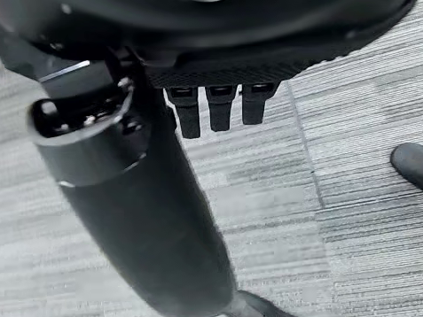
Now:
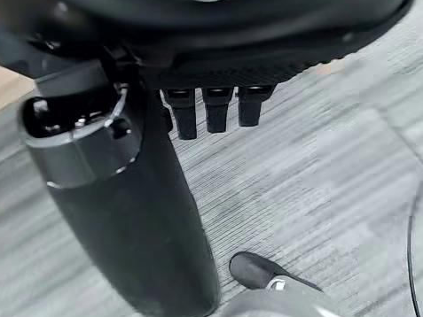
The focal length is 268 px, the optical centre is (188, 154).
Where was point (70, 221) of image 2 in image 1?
on the gripper
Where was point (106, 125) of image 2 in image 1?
moved
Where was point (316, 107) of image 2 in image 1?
hidden
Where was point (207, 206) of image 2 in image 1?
hidden
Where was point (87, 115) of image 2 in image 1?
on the gripper
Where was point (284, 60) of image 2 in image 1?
on the gripper
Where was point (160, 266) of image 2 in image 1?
on the gripper
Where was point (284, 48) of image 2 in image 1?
on the gripper
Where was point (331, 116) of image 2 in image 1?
hidden
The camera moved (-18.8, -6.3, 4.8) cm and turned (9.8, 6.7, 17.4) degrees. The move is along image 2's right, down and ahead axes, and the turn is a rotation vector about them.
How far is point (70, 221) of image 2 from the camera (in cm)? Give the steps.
Match in image 1: it moves with the camera, so can't triangulate
Depth by eye ≈ 6.9 cm
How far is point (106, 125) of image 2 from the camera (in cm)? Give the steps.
Match in image 1: it moved, so can't triangulate
Depth by eye ≈ 5.6 cm
